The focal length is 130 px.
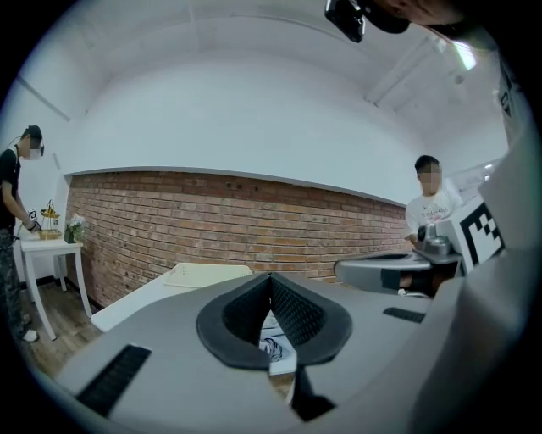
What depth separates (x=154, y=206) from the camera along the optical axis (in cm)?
72.9

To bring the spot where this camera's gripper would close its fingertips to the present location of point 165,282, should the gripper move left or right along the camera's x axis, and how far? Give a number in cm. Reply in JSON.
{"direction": "left", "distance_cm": 36.1}

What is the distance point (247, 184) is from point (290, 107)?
0.69m

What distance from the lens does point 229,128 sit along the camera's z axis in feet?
2.34

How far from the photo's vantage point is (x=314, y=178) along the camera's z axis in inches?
30.60

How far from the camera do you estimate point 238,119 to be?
726 millimetres

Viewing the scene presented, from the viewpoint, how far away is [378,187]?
2.887ft

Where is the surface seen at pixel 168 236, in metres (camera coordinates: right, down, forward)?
(-0.669, 0.146, 0.729)

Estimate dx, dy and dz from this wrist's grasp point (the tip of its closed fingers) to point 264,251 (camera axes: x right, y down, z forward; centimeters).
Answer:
(-3.2, 19.0, 71.0)

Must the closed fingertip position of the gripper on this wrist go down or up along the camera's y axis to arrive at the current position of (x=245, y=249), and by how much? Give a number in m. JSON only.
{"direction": "down", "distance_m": 0.175}

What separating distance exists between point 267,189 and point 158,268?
950 millimetres

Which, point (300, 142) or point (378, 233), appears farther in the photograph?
point (378, 233)

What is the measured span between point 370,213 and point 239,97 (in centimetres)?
146.6

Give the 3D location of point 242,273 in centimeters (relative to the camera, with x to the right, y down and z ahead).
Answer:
(-13.6, 31.3, 63.4)

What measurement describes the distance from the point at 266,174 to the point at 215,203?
0.38 m

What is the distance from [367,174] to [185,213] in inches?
54.89

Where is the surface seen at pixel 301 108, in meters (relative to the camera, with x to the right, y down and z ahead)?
(0.263, -0.824, 0.812)

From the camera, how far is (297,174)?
760mm

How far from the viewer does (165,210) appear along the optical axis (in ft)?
2.43

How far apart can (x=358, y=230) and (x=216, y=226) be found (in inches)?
44.23

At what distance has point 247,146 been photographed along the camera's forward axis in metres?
0.72

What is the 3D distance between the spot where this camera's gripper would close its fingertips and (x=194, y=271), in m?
0.64

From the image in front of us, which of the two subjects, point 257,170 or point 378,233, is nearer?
point 257,170

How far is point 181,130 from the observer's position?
66.3 centimetres
